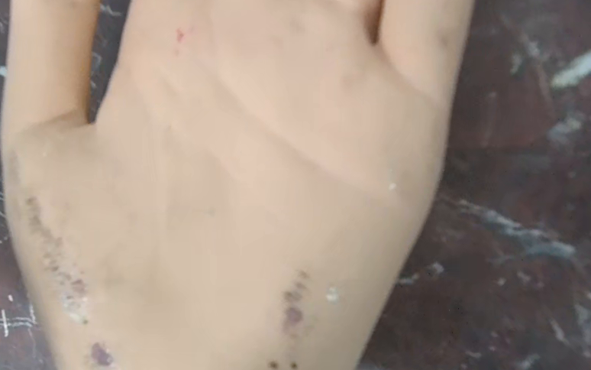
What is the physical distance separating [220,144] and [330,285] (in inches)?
1.20

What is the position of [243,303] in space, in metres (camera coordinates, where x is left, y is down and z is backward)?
(0.010, 0.020, -0.091)

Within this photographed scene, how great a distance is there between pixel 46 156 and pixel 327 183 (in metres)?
0.054

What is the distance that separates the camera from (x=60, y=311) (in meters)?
0.092

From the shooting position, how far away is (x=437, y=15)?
0.097 metres

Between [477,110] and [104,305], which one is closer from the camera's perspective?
[104,305]

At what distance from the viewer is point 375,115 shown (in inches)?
3.67

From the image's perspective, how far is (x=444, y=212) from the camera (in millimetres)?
120

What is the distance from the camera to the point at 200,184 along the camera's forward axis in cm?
9.4

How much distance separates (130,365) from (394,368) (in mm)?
65

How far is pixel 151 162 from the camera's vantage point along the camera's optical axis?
0.315 ft

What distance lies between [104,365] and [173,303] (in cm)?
1.8

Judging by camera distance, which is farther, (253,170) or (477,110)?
(477,110)

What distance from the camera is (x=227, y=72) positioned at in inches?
3.80

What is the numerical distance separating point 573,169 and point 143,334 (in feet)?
0.286

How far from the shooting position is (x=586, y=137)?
11.3cm

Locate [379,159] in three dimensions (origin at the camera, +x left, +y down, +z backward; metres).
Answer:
(-0.013, -0.004, -0.093)

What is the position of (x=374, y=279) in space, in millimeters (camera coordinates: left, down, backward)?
(-13, 16, -95)

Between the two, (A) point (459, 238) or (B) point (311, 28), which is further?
(A) point (459, 238)

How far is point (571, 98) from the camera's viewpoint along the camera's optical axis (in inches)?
4.44
